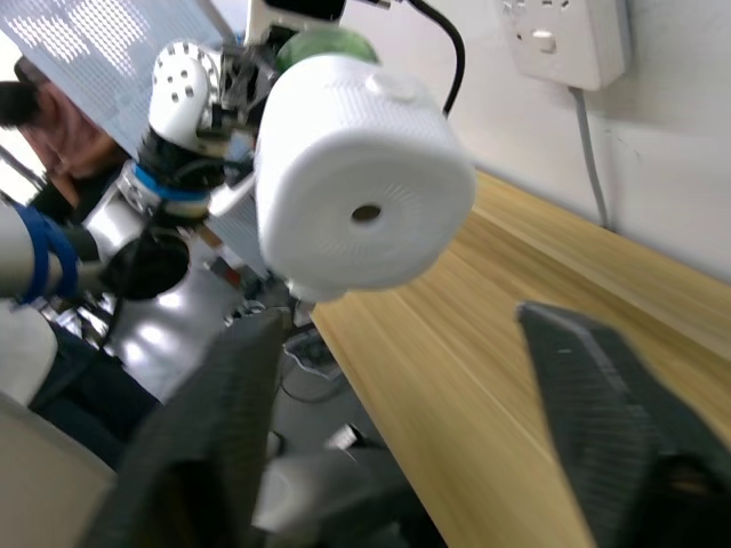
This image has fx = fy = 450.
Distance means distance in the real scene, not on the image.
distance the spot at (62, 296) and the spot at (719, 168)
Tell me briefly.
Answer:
About 0.458 m apart.
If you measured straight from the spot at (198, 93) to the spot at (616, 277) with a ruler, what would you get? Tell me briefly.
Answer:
About 0.366 m, straight-line.
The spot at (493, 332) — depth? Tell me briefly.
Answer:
0.411 m, roughly.
